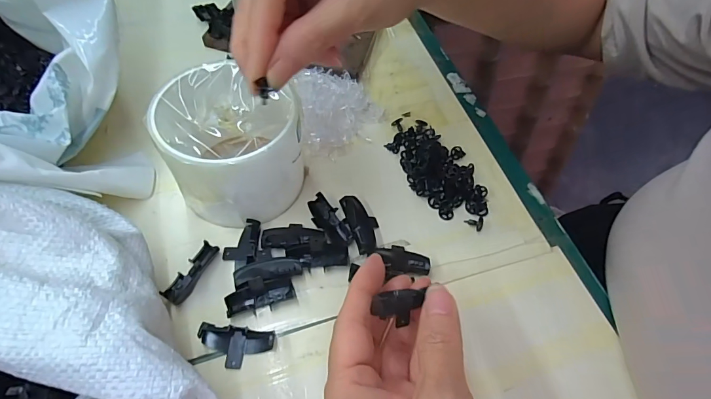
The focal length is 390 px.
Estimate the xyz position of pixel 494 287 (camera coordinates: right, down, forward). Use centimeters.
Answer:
(9.1, 5.8, 25.7)

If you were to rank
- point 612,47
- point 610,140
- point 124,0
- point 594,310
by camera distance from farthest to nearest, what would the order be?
1. point 610,140
2. point 124,0
3. point 612,47
4. point 594,310

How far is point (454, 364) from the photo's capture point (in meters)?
0.158

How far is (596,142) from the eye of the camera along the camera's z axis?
141.4cm

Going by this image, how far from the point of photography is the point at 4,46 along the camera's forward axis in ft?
0.982

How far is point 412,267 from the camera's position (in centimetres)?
25.3

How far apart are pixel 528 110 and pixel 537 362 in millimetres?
824

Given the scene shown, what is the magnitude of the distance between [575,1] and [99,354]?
36.2 centimetres

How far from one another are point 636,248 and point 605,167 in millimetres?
1316

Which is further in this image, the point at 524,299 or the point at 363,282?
the point at 524,299

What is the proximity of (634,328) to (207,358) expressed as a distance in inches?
10.29

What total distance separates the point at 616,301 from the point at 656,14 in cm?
19.7

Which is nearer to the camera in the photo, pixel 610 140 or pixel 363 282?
pixel 363 282

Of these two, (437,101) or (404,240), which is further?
(437,101)

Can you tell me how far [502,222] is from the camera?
286mm

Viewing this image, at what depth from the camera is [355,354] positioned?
17.4cm

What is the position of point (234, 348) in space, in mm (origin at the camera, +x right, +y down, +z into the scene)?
(-70, 87, 226)

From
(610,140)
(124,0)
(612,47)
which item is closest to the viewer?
(612,47)

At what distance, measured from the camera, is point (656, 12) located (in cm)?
26.7

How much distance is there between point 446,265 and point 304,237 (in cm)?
9.7

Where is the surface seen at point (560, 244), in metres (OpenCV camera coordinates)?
(0.148, 0.032, 0.281)

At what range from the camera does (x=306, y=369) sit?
8.83 inches

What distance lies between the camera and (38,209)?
0.587 feet
